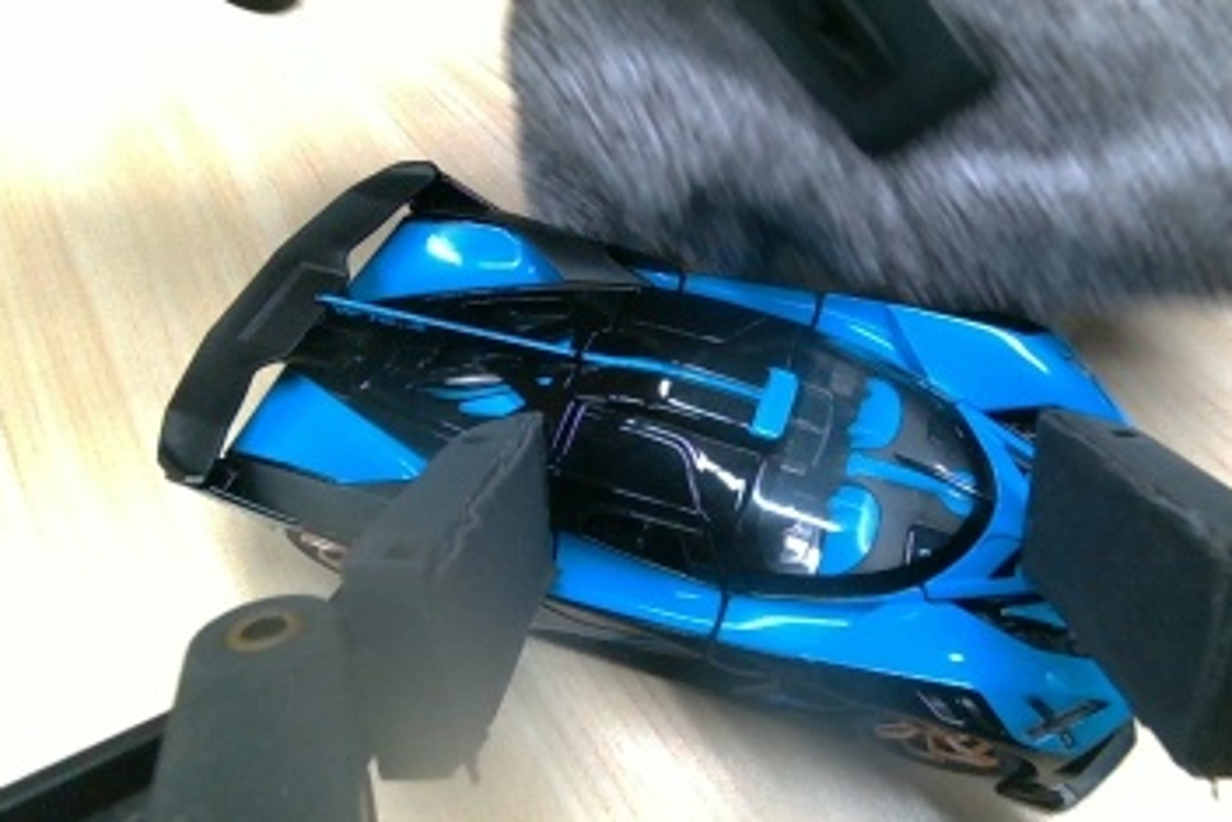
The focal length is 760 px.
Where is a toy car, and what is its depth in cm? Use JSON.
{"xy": [789, 428], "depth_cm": 10.4}
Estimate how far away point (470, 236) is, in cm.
13.2
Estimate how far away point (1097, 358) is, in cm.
14.8
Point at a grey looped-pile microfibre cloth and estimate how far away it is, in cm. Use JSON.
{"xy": [1188, 155], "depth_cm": 10.8}
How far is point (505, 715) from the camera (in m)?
0.116
